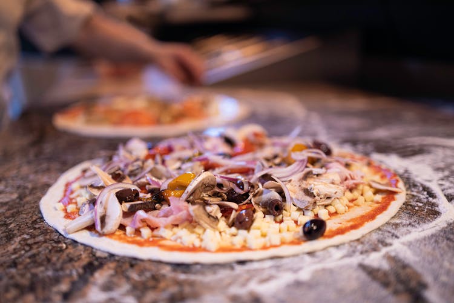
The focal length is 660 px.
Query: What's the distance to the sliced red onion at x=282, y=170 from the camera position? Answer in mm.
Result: 576
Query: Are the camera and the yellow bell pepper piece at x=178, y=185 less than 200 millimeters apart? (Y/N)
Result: N.
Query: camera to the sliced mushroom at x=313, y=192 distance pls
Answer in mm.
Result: 542
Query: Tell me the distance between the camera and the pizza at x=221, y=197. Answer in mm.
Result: 549
